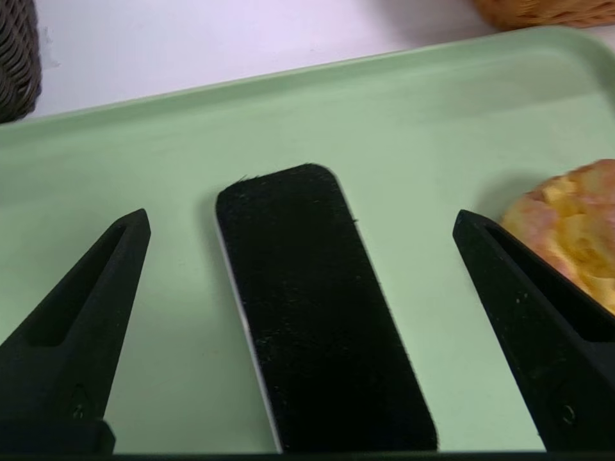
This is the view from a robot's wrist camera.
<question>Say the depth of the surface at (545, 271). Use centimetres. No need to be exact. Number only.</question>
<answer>10</answer>
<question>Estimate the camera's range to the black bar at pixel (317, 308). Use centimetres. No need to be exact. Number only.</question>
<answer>16</answer>
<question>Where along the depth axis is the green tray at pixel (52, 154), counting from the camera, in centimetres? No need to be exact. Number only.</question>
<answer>20</answer>
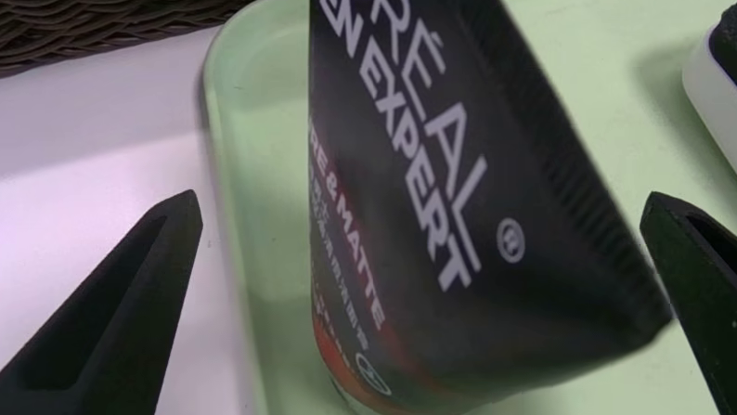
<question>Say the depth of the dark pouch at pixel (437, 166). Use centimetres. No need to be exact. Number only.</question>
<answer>6</answer>
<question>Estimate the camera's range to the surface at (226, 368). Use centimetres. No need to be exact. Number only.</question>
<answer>17</answer>
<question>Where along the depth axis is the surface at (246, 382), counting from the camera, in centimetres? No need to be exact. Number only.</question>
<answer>16</answer>
